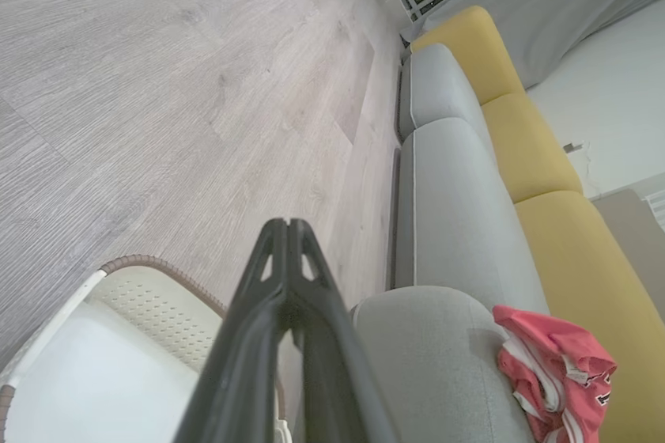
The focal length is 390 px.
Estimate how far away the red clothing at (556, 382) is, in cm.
55.2
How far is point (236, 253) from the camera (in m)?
0.745
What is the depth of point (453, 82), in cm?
210.6
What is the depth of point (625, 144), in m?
2.289
